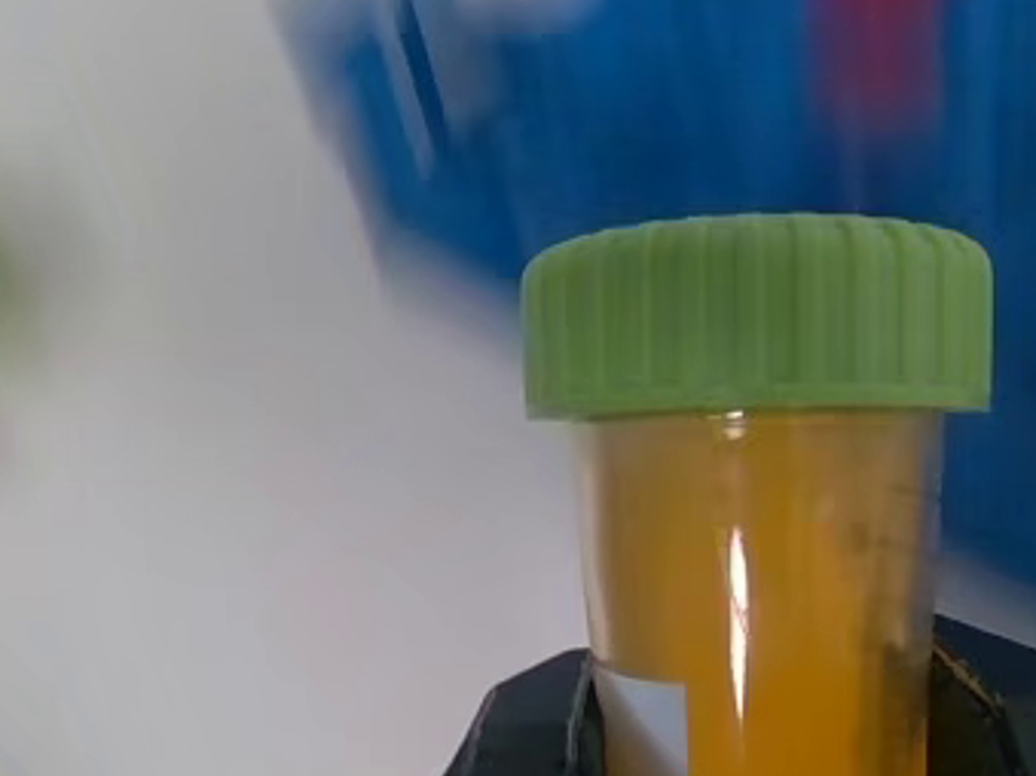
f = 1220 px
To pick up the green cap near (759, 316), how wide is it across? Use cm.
1.2 centimeters
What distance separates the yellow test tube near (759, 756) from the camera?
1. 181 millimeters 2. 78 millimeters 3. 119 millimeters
2
